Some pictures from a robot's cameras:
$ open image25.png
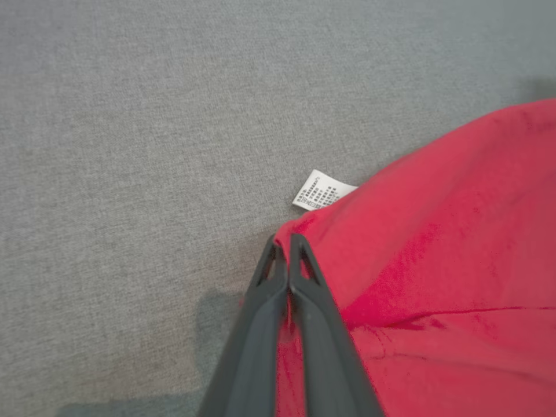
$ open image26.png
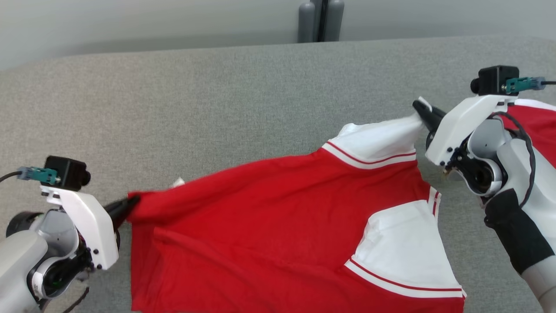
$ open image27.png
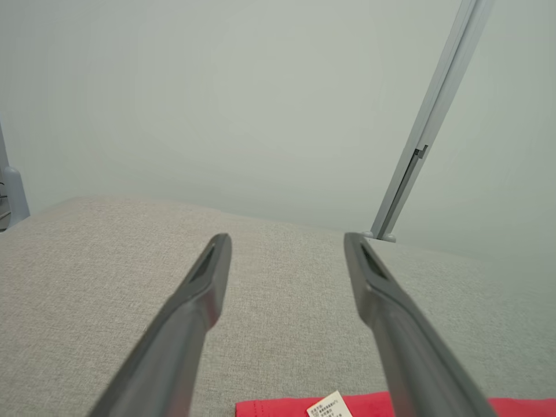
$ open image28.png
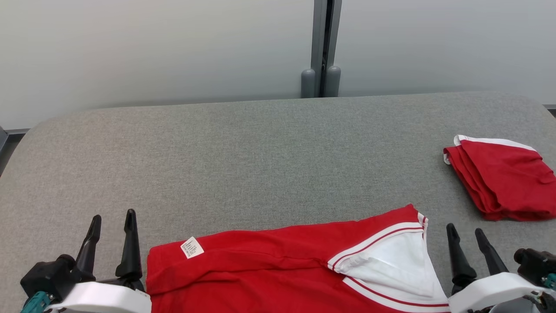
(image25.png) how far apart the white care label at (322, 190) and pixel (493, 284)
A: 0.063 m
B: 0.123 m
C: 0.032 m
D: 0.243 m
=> B
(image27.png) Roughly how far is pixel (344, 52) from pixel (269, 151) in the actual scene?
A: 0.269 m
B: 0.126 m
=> A
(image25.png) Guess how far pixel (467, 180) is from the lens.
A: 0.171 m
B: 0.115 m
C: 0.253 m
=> A
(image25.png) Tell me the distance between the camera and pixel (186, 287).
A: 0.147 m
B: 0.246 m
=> A
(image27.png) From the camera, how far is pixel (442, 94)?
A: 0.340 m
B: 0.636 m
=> B
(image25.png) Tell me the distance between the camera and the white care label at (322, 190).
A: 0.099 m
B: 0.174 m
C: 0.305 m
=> B
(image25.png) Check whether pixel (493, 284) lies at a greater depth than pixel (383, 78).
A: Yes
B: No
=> B
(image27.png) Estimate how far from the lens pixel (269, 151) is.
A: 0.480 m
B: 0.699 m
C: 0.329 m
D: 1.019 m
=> B
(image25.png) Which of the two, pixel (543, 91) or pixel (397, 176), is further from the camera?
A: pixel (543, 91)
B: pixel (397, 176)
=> A
